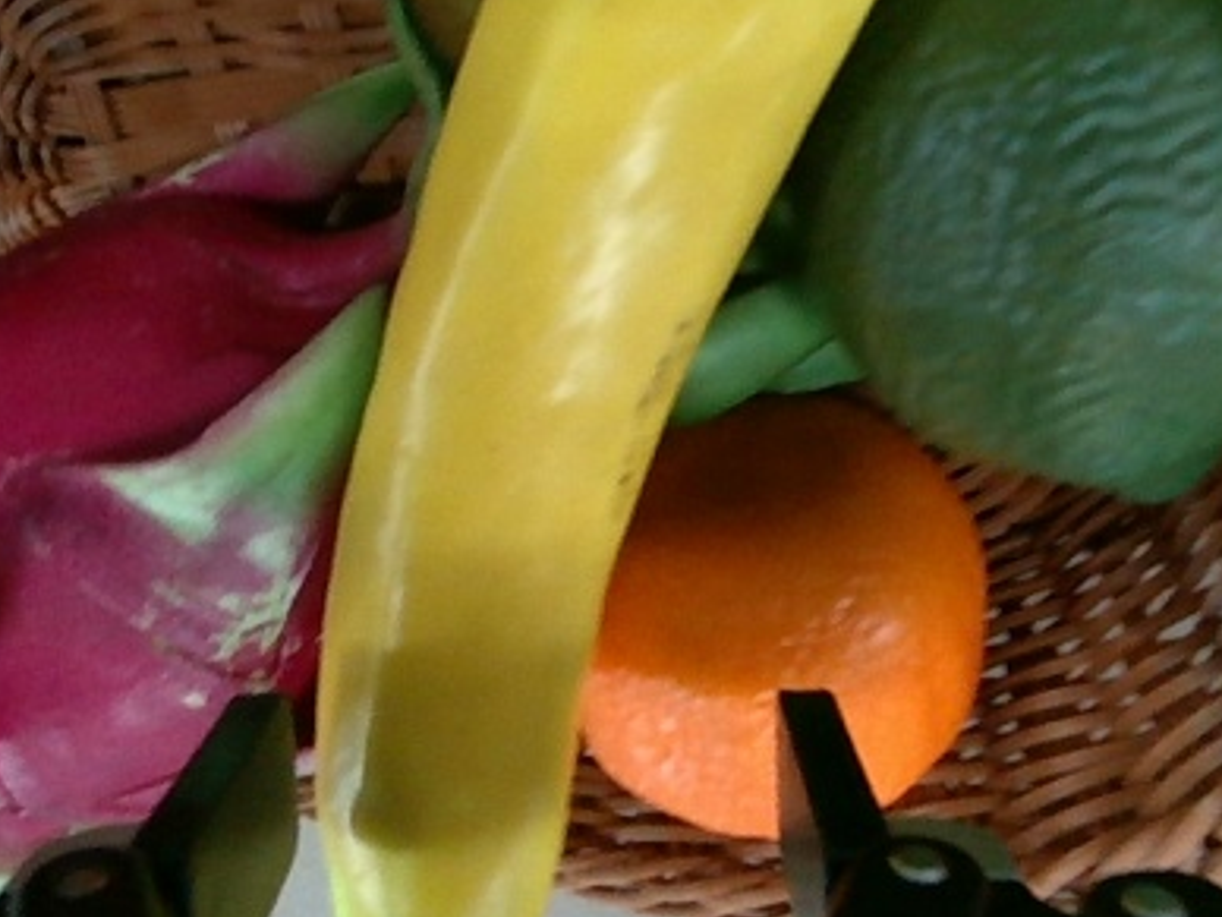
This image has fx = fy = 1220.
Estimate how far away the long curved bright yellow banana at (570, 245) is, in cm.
14.1
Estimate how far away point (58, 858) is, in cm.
11.3
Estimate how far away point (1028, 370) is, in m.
0.135
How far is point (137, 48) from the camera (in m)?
0.251
